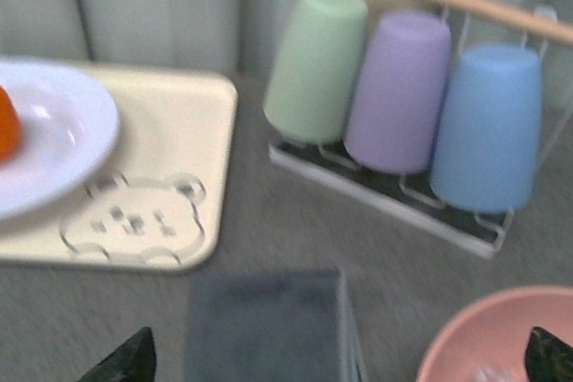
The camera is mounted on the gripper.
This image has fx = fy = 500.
So is the grey cloth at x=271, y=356 left of the fingers, or right of them? Format: JSON

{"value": "left"}

Work out how far the gripper fingertips are from the pink basin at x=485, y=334. I need it in cm. Format: JSON

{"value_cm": 22.7}

wrist cam: the grey cloth above or below the jaws' center line, how far
I need it in cm. Format: JSON Positive means down.

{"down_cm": 17.9}

Depth to the grey cloth, please. I need it in cm. Format: JSON

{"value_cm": 34.5}

